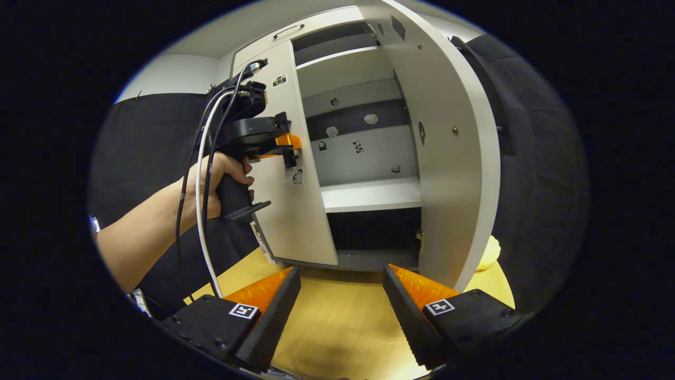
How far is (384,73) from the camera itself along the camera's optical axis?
1.458 ft

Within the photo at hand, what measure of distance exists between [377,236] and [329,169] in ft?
1.181

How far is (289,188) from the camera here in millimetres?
444

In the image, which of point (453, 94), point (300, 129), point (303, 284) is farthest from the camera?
point (303, 284)

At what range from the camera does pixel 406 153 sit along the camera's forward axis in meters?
0.581

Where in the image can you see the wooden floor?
(337, 327)

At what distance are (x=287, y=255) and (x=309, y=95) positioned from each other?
72.5 cm

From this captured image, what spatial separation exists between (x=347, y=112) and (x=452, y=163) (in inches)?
22.58

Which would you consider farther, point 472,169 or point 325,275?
point 325,275

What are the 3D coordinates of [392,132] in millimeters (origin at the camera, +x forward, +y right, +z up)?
(569, 199, 263)

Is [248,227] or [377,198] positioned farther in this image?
[248,227]

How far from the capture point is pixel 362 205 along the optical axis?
41.1 cm

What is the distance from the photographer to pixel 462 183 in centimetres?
11.0

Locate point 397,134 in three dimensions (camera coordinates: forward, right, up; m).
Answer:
(0.566, 0.220, 0.251)

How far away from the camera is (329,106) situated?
0.598m

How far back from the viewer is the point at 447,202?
0.157 metres

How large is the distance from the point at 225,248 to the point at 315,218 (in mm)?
1121

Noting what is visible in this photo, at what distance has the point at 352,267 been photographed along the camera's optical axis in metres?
0.458

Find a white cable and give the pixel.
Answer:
[199, 212]

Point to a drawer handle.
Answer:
(287,30)
